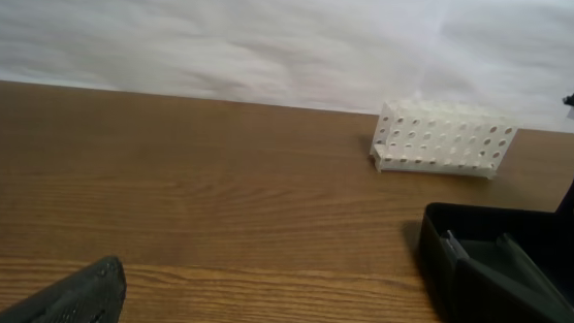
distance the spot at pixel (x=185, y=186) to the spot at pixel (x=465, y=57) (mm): 528
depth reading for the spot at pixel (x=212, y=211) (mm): 366
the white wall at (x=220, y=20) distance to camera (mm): 548
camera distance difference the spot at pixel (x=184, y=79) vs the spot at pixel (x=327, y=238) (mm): 249
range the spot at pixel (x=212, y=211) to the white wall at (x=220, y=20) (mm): 342
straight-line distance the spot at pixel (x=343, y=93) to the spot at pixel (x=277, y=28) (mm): 169
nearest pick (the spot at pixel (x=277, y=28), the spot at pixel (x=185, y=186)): spot at pixel (x=185, y=186)
